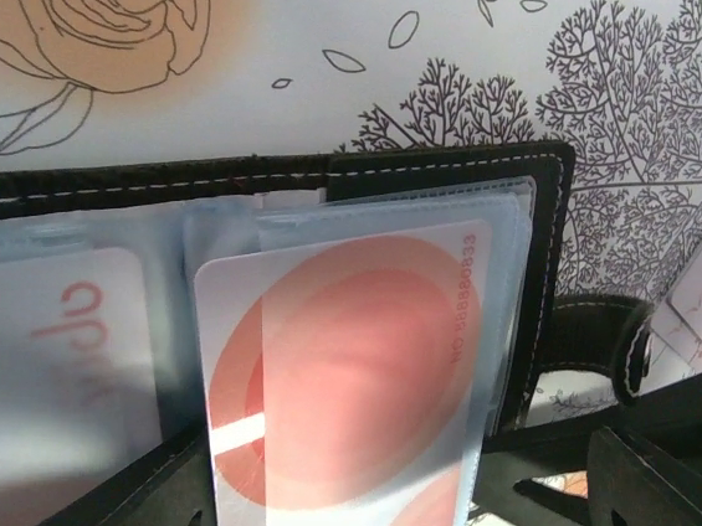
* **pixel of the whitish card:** (357, 385)
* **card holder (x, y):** (437, 168)
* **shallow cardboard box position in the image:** no shallow cardboard box in this image
